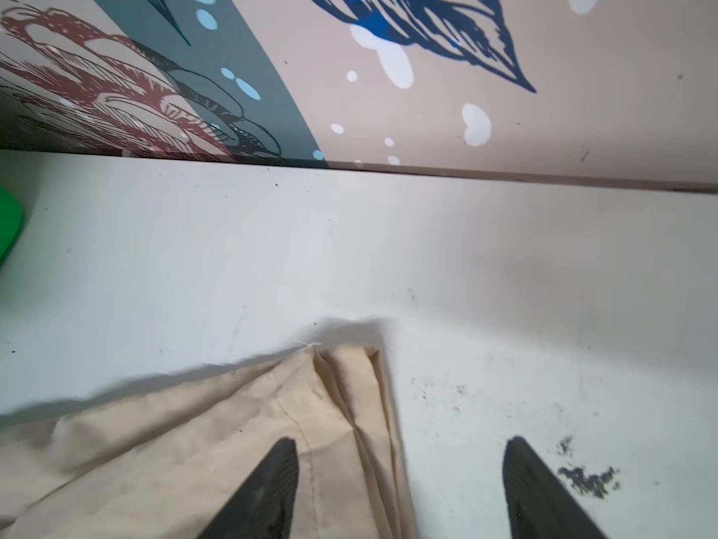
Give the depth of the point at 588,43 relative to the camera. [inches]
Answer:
roughly 5.1 inches
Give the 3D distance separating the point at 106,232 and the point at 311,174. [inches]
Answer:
roughly 7.0 inches
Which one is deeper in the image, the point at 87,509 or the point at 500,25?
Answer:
the point at 87,509
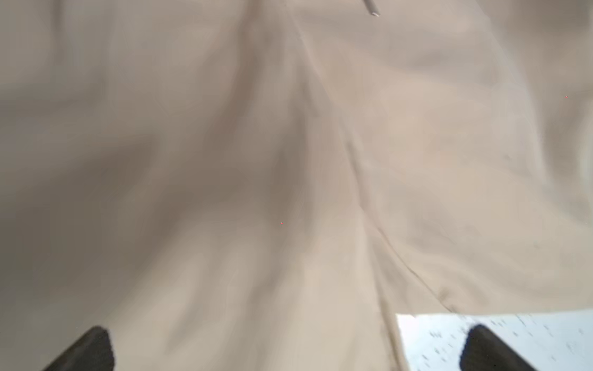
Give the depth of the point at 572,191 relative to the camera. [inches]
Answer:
roughly 10.3 inches
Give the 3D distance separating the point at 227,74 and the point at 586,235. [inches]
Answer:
roughly 10.6 inches
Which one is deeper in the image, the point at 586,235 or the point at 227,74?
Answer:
the point at 586,235
